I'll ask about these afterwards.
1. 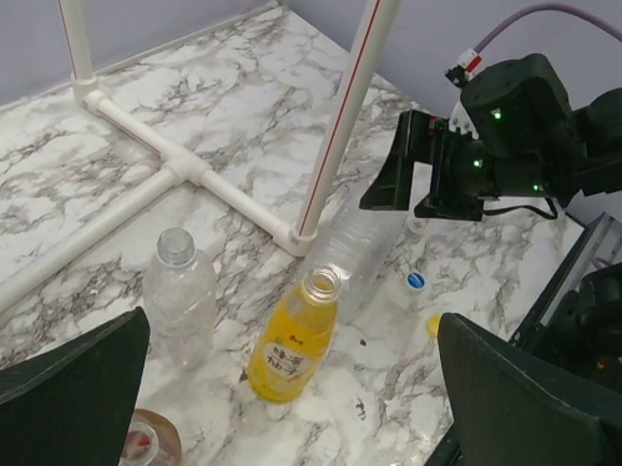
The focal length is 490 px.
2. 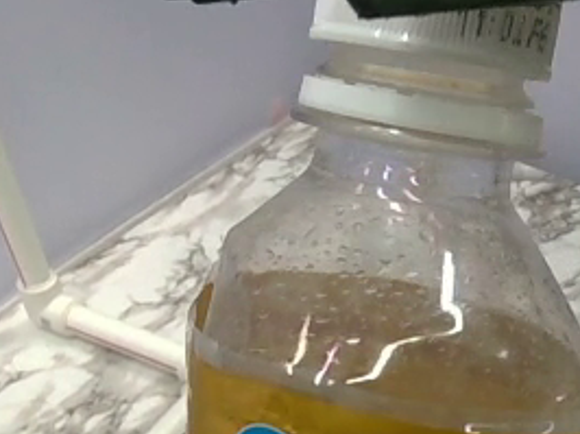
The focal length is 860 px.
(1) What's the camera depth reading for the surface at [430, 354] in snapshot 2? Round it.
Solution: 9 cm
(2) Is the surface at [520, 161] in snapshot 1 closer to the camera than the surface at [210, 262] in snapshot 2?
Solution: yes
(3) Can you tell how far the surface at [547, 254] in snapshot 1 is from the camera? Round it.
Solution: 76 cm
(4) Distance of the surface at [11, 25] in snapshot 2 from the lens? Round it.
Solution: 75 cm
